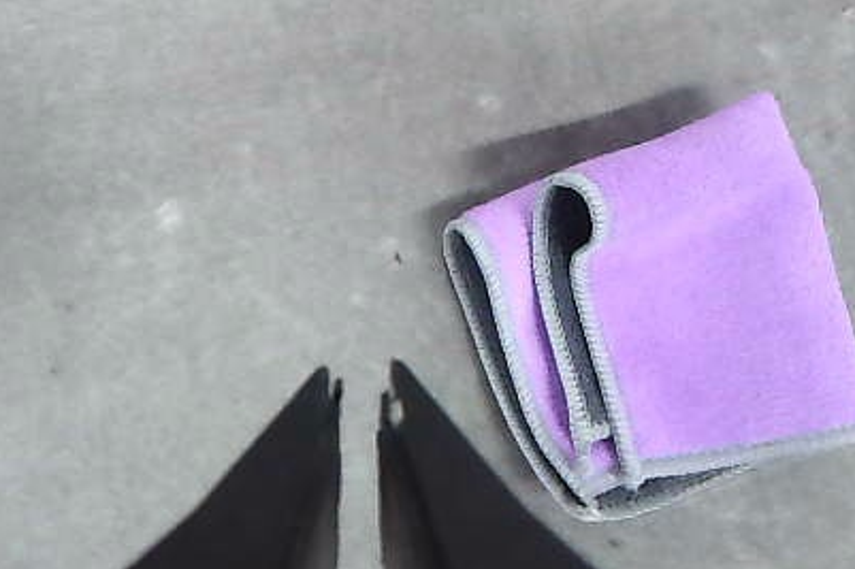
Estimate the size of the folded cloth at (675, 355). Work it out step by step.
Real span ≈ 11.9 cm
Edge pixels: (605, 153), (716, 473)
Span in the image = √((716 - 605)² + (473 - 153)²) = 339 px
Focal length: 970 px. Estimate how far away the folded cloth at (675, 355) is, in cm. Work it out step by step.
Distance = focal length × real span / span in the image = 970 × 11.9 / 339 = 34.1 cm
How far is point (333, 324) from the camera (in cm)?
33.2
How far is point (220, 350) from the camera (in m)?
0.32
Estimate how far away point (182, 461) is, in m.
0.31
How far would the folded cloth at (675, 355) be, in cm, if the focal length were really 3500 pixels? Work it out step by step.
Distance = focal length × real span / span in the image = 3500 × 11.9 / 339 = 122.9 cm
